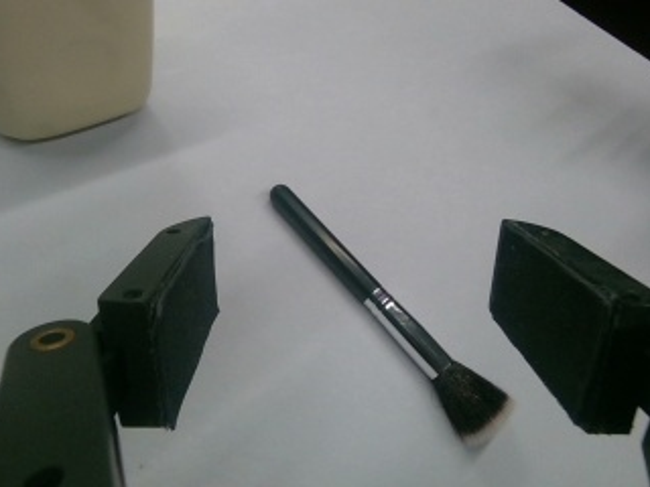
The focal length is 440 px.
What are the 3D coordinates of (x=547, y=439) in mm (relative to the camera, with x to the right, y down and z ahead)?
(103, 91, 207)

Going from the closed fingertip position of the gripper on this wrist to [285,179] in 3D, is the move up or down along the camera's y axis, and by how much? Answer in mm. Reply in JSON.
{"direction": "up", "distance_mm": 38}

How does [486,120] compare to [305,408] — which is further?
[486,120]

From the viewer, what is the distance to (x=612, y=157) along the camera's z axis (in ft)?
1.203

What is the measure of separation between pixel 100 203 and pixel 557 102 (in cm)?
37.7

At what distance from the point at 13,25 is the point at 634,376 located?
21.0cm

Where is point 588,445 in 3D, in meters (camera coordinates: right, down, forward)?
(0.125, 0.096, 0.212)

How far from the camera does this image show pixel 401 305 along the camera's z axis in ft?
0.730

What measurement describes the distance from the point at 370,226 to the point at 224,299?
0.306 ft

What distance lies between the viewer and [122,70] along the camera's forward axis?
0.205 m

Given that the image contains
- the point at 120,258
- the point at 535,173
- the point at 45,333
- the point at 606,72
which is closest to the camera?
the point at 45,333

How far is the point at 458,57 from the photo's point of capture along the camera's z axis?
38.4 cm

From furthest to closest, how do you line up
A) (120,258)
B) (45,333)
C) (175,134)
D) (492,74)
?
1. (492,74)
2. (175,134)
3. (120,258)
4. (45,333)

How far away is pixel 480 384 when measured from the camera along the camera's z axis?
0.632 ft

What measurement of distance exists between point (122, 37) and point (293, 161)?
0.346ft

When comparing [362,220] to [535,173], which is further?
[535,173]

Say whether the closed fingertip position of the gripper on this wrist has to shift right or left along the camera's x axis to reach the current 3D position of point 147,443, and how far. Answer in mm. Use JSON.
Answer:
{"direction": "left", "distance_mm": 70}

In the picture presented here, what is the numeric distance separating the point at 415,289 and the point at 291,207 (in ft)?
0.252

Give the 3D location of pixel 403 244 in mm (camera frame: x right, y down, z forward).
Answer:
(43, 1, 246)

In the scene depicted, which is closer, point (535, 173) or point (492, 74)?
point (535, 173)

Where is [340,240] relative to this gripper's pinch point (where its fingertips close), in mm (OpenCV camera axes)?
(2, -4, 122)

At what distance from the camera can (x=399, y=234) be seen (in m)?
0.249

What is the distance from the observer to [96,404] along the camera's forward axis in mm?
56

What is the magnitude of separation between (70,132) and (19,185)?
3.9cm

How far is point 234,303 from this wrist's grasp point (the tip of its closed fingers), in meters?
0.099

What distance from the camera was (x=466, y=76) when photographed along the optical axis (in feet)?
1.216

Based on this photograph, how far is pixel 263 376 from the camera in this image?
0.181 m
